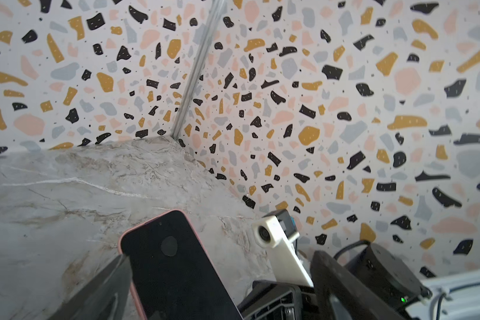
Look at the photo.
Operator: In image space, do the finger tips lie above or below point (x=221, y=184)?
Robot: Below.
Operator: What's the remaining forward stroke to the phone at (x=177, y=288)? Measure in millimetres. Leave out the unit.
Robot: 48
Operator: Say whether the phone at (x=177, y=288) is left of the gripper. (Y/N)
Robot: Y.
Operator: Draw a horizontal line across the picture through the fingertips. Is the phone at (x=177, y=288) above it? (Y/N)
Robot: N.
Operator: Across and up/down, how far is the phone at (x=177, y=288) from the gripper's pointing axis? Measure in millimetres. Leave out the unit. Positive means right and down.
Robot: [-37, 95]
